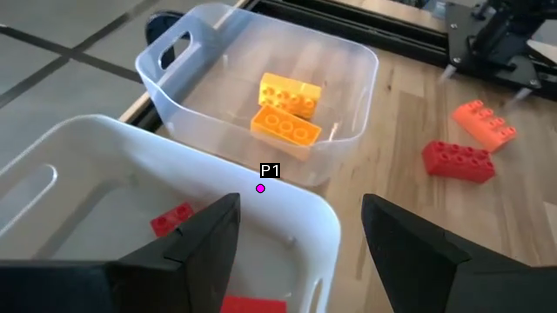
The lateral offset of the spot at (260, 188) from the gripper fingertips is 2 centimetres left.
